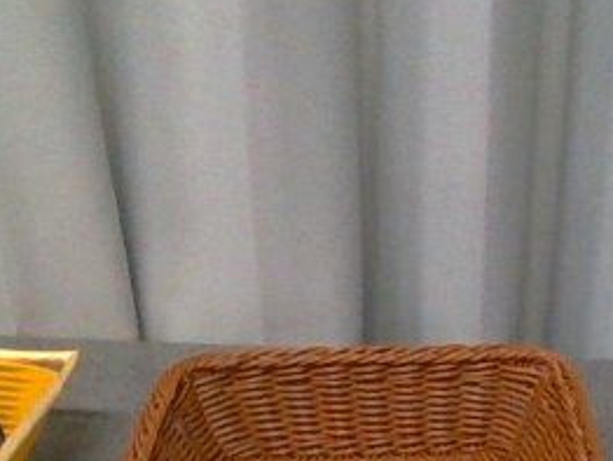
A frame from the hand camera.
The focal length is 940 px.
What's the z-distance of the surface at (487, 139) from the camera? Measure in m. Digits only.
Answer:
0.618
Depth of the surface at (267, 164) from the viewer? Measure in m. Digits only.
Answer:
0.638
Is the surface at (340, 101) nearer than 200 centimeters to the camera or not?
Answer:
yes
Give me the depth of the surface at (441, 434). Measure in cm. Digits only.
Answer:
54.4
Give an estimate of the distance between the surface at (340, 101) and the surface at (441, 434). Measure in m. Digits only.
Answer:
0.228
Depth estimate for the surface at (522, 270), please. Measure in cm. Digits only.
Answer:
68.1
